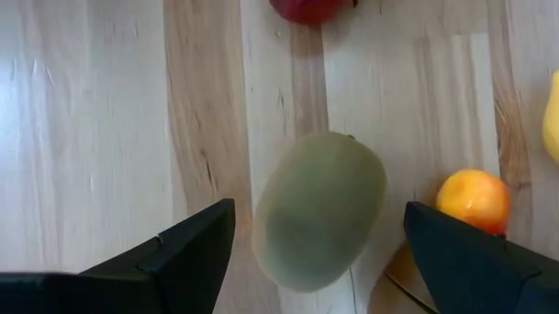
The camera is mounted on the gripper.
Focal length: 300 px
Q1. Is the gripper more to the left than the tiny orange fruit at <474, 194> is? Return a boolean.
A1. true

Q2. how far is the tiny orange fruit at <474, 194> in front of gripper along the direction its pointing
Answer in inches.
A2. 1.0 inches

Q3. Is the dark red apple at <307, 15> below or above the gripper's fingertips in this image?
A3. above

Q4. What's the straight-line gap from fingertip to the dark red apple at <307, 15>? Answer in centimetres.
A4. 9.4 centimetres

